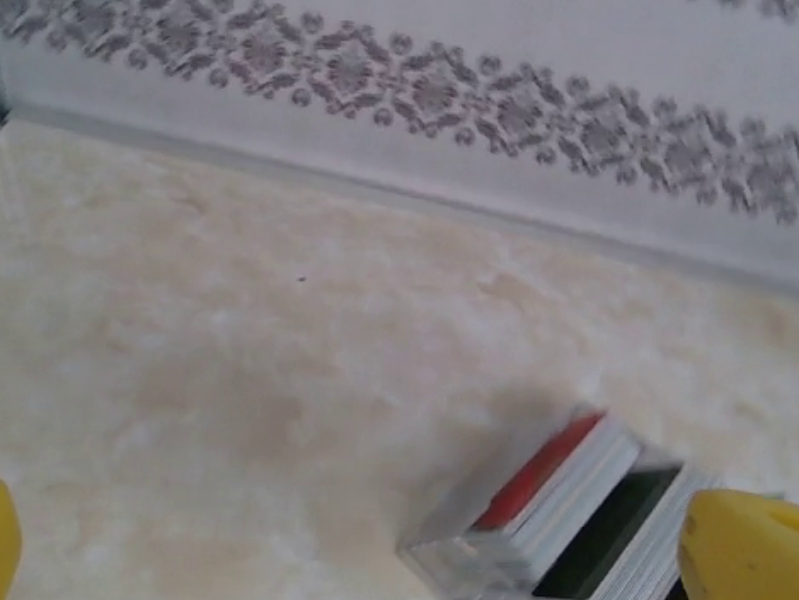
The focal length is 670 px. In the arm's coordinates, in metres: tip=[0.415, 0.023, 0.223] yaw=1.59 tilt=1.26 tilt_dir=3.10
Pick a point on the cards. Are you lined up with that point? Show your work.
Cards: at (585, 500)
Where the gripper would land if lowered straight down: below the image
Error right in the image ≈ 0.131 m
Error up in the image ≈ 0.091 m
Image right, in the arm's axes = (cos(yaw), sin(yaw)) = (cos(1.59), sin(1.59)) = (-0.019, 1.000)
Image up, in the arm's axes = (-sin(yaw), cos(yaw)) = (-1.000, -0.019)
Move = error right * image right + error up * image up = 0.131 * (-0.019, 1.000) + 0.091 * (-1.000, -0.019) = (-0.093, 0.129) m
New position = tip + move = (0.415, 0.023) + (-0.093, 0.129) = (0.322, 0.152) m
Length of the move = sqrt((-0.093)^2 + 0.129^2) = 0.159 m
Lined up (within 0.02 m)? 0.159 >= 0.02, so no
